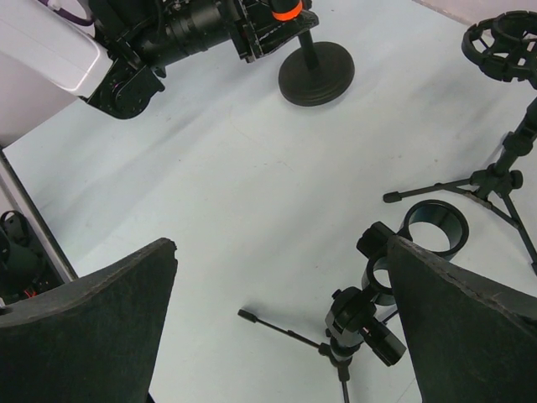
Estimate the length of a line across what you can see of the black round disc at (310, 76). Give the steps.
True size: about 11.0 cm
Edges: (279, 87), (352, 62)
Size in the image = sqrt((352 - 279)^2 + (87 - 62)^2) = 77 px
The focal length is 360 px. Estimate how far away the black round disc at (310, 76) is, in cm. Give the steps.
Distance from the camera = focal length * true size / size in the image = 360 * 11.0 / 77 = 51.4 cm
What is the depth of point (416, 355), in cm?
11.8
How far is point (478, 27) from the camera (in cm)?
35.8
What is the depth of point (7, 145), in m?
0.67
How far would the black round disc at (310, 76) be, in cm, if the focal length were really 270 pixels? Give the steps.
Distance from the camera = focal length * true size / size in the image = 270 * 11.0 / 77 = 38.6 cm
